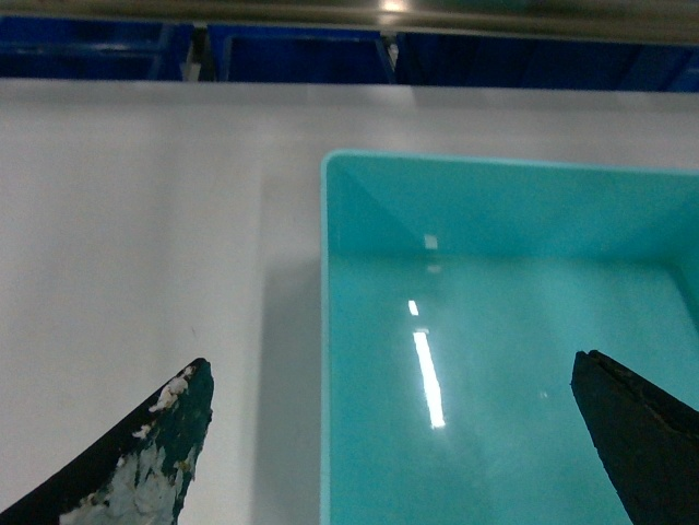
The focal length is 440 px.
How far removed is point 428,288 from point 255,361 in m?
0.134

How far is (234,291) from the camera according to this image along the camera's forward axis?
315 millimetres

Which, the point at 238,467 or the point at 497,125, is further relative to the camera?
the point at 497,125

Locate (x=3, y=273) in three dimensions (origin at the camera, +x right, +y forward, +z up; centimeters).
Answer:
(-24.7, 30.4, -0.1)

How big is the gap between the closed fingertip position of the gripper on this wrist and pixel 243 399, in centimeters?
20.3

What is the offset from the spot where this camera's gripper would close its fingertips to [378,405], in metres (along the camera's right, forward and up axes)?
(0.003, 0.181, -0.062)

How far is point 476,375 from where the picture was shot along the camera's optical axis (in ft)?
0.987

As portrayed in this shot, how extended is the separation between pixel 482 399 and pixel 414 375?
0.047m

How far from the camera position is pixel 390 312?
31.6cm

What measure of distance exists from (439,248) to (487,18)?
210 mm

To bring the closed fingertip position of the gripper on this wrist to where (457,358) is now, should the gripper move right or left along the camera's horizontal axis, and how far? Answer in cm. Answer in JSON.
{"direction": "right", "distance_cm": 5.8}

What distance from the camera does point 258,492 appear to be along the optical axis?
0.822 feet

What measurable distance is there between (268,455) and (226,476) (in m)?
0.025

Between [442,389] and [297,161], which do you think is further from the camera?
[297,161]

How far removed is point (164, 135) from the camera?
0.390 meters

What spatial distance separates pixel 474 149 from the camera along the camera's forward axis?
418 mm

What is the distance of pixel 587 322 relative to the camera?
332 millimetres

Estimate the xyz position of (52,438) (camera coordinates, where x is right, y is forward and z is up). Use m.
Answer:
(-0.177, 0.254, -0.096)

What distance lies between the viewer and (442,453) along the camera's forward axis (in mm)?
272

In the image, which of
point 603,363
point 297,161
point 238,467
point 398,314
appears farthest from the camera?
point 297,161

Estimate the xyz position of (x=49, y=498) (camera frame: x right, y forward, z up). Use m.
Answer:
(-0.044, 0.062, -0.032)

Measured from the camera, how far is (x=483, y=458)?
0.895 feet

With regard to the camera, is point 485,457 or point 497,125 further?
point 497,125

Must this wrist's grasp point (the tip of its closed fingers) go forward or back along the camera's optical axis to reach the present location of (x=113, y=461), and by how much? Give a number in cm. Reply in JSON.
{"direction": "back", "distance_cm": 3.2}

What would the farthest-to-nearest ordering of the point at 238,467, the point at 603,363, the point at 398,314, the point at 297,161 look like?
the point at 297,161
the point at 398,314
the point at 238,467
the point at 603,363

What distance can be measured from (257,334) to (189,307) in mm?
51
